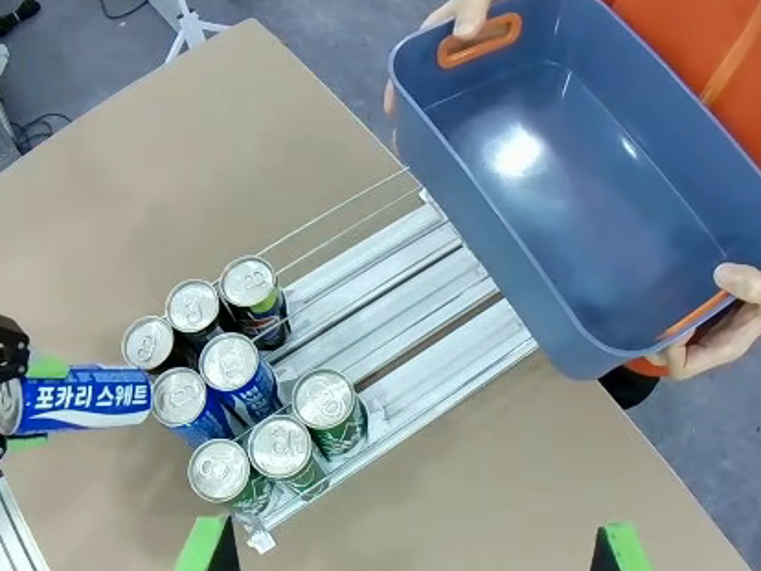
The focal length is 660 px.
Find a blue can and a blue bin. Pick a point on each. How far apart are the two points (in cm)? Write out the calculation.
Blue can: at (234, 371), depth: about 54.1 cm
Blue bin: at (598, 190), depth: about 53.5 cm
Offset in the image plane: about 34.4 cm
Depth offset = 54.1 - 53.5 = 0.6 cm
Distance = sqrt(offset in the image plane^2 + depth offset^2) = sqrt(34.4^2 + 0.6^2) = 34.4 cm
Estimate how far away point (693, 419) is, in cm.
158.7
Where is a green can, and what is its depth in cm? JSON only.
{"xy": [223, 474], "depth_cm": 51.0}
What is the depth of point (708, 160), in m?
0.47
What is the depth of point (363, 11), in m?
2.05
